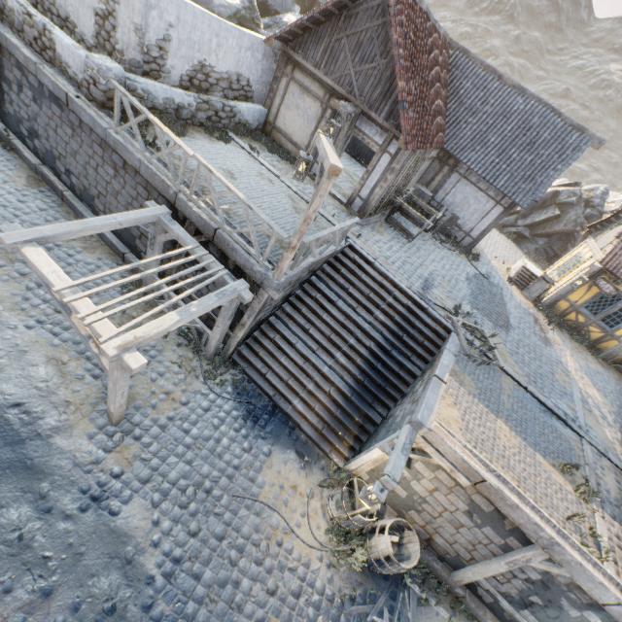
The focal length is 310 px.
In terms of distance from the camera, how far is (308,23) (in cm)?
967

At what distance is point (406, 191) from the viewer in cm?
1397

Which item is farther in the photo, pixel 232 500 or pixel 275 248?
pixel 275 248

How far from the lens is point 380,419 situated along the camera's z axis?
9.07 meters

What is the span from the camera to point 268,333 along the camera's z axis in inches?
373

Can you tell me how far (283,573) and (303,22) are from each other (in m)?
14.8

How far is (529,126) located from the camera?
12992 millimetres

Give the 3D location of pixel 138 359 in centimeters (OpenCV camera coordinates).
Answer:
(-284, 79, 512)

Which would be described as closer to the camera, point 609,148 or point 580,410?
point 580,410

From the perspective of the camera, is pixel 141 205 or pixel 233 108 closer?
pixel 141 205

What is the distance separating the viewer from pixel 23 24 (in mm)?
8945

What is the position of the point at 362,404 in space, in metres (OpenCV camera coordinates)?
(1.53, 2.75, 9.12)

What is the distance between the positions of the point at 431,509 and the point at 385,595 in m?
2.16

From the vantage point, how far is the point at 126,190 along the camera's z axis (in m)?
9.05

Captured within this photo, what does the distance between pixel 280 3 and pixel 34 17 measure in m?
16.1

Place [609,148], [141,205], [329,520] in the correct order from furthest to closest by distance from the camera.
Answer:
[609,148], [141,205], [329,520]

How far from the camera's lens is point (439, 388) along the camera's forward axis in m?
7.72

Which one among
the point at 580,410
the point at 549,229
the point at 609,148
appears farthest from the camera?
the point at 609,148

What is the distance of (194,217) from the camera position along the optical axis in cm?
791

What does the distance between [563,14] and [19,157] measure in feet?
369

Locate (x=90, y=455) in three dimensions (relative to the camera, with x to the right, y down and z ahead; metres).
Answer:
(-4.57, 3.00, 6.46)

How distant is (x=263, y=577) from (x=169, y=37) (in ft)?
45.6

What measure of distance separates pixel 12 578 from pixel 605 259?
1977 cm
